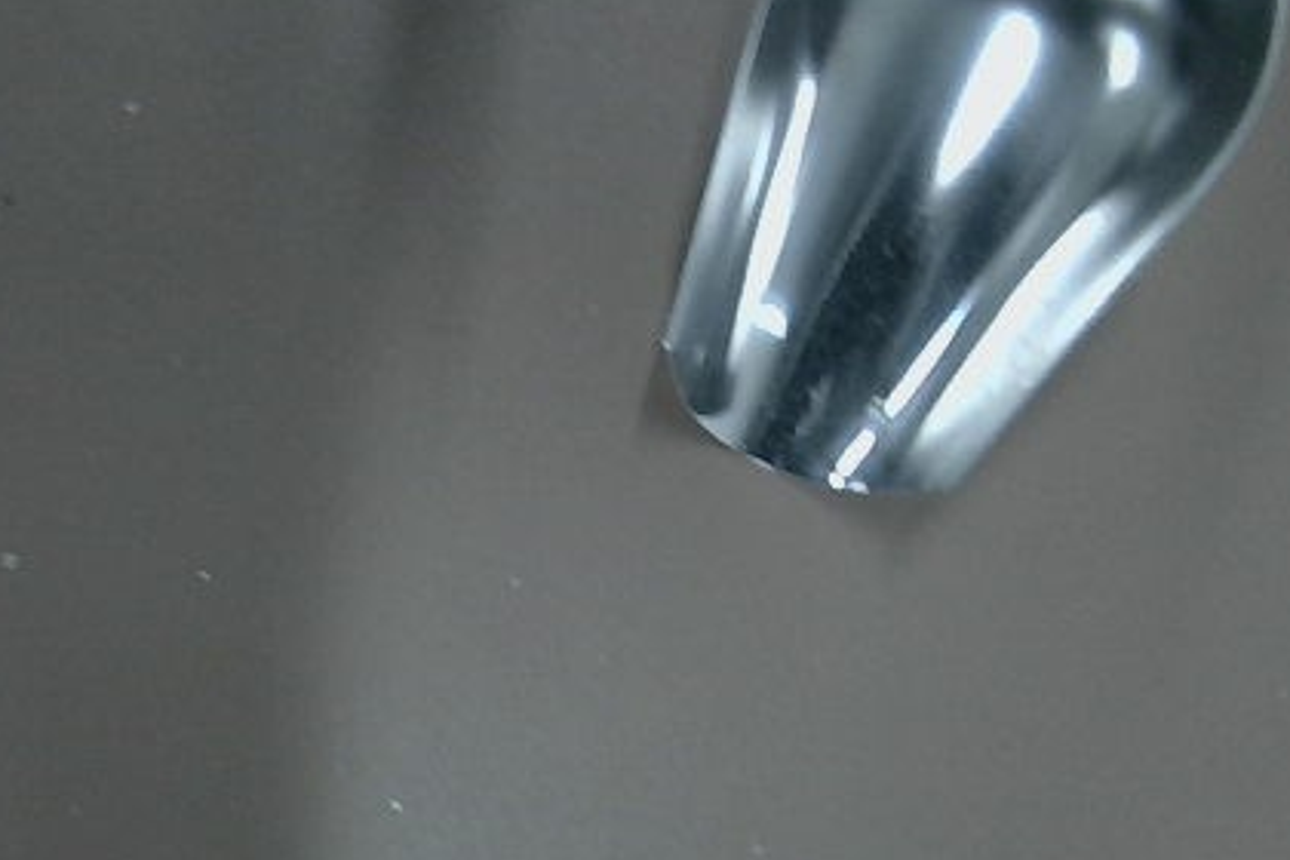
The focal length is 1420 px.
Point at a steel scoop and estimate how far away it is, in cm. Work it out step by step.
Position in the image: (1012, 59)
Edge pixels: (744, 58), (1190, 206)
Size in the image = √((1190 - 744)² + (206 - 58)²) = 470 px
Physical size ≈ 9.4 cm
Depth = focal length × physical size / size in the image = 1420 × 9.4 / 470 = 28.4 cm
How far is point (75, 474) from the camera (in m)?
0.314
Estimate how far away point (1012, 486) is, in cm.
32.1
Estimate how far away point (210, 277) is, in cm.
31.0
